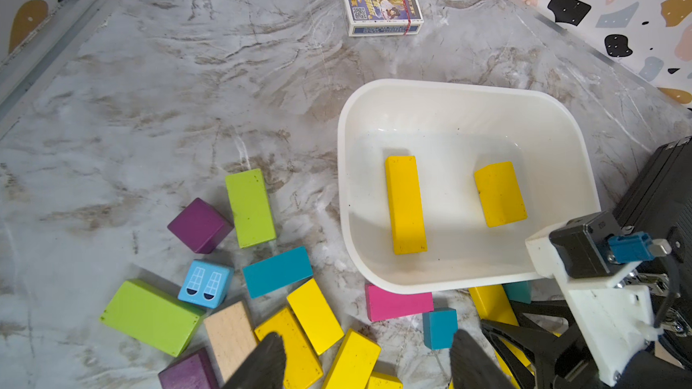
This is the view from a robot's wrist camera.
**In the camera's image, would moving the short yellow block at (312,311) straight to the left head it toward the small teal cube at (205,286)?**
yes

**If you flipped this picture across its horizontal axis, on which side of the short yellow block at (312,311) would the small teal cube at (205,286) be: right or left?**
left

